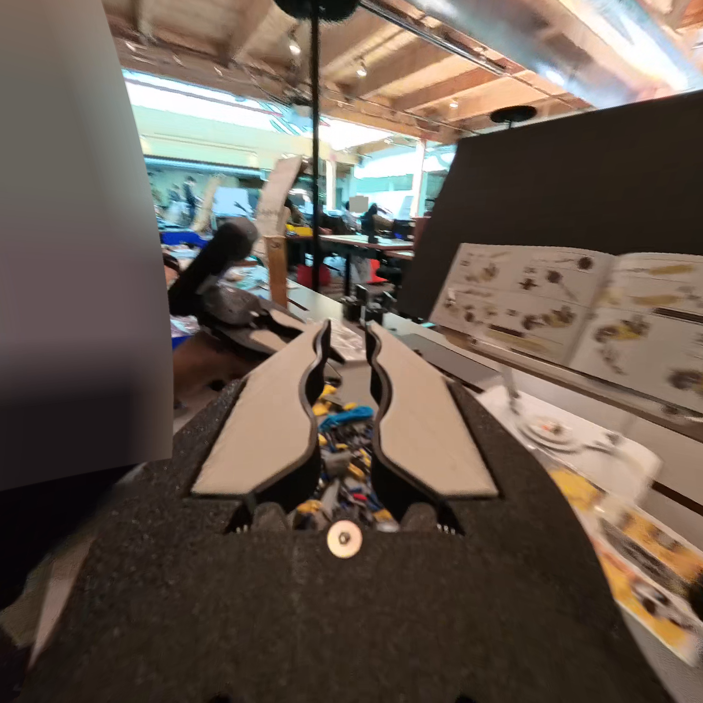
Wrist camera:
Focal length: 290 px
1. Can you tell how far the spot at pixel column 301, row 297 is from the camera in feet?
4.0ft.
2. Can you tell how far the spot at pixel column 25, row 668 is from the camera in feet?
0.7ft.
3. Can you tell how far the spot at pixel column 293, row 182 is from the camera in feet?
4.0ft.
4. Can you tell how far the spot at pixel column 134, row 8 is from the camera in feet?
12.5ft.
5. Can you tell how far the spot at pixel column 374, row 34 is from the camera in feet?
13.1ft.
6. Can you tell how far the spot at pixel column 601, row 205 is from the camera in feet?
1.0ft.
